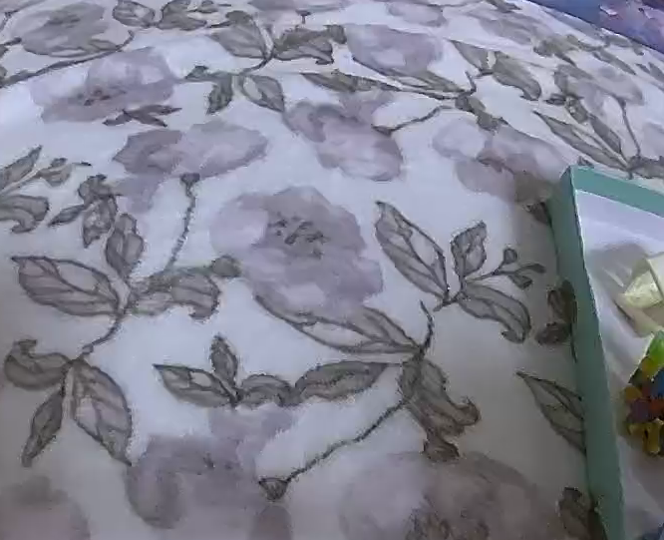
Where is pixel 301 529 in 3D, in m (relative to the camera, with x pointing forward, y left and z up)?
(0.183, 0.009, -0.082)

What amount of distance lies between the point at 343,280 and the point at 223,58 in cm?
17.0

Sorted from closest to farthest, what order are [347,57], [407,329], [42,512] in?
[42,512]
[407,329]
[347,57]

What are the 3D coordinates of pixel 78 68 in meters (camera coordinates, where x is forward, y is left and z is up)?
(0.312, 0.134, 0.121)

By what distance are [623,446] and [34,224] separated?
10.45 inches

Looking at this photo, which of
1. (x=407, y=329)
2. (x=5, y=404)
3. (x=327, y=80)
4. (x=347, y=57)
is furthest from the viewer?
(x=347, y=57)

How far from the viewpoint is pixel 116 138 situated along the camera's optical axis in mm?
293

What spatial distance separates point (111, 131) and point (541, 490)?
0.26 meters

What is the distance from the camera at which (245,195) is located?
0.27m

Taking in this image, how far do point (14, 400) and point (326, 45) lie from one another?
0.865 ft

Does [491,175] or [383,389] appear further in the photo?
[491,175]

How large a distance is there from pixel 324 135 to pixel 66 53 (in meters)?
0.18

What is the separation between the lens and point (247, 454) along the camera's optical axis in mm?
197

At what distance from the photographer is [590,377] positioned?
21.7 cm

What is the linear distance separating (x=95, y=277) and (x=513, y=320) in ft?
0.56

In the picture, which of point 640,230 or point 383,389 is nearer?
point 383,389

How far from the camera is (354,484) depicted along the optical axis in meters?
0.20

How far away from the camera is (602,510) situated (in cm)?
18.5

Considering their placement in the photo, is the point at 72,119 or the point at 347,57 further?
the point at 347,57

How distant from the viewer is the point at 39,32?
0.36 meters

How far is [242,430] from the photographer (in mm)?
202

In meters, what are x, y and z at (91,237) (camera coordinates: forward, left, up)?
(0.250, 0.101, 0.018)

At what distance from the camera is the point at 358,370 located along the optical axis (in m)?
0.22
